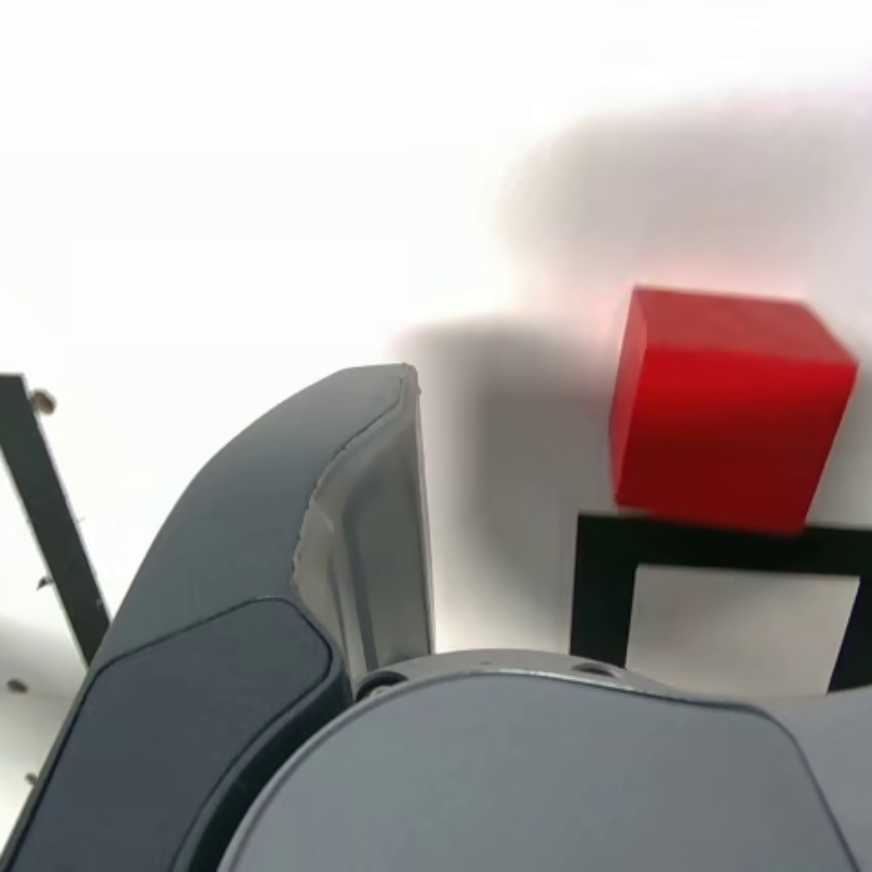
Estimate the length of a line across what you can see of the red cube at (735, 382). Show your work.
Real size ≈ 5.4 cm
Endpoints: (713, 526), (748, 298)
Size in pixels = √((748 - 713)² + (526 - 298)²) = 231 px
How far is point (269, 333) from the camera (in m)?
0.198
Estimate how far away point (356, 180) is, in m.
0.174
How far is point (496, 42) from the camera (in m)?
0.154
